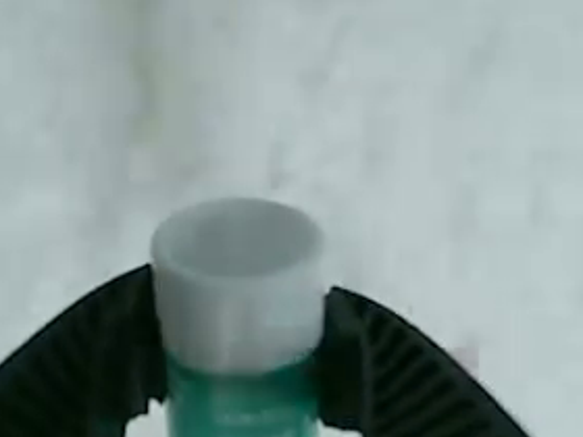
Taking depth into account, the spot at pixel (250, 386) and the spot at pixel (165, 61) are 10.4 cm apart.
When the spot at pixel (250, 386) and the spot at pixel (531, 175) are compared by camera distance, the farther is the spot at pixel (531, 175).
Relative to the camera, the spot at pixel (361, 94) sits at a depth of 22.1 cm.
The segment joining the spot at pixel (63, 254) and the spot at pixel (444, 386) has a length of 12.1 cm.
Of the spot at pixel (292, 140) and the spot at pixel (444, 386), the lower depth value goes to the spot at pixel (444, 386).
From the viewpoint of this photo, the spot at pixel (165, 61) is 21.0 cm away.
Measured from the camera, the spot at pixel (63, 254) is 21.3 cm away.
